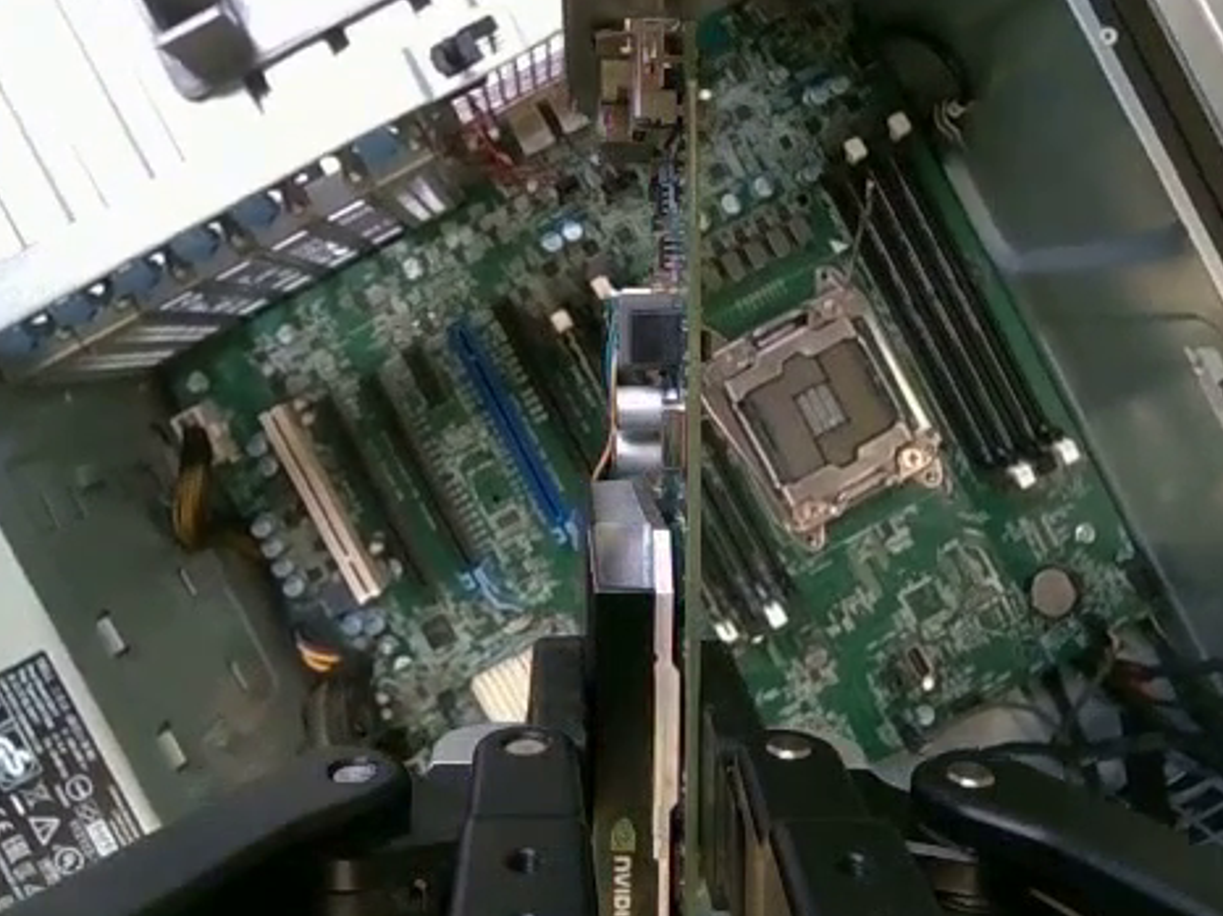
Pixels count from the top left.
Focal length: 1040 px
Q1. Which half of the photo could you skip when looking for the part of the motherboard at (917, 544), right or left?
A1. left

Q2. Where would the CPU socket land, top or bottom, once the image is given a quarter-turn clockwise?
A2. bottom

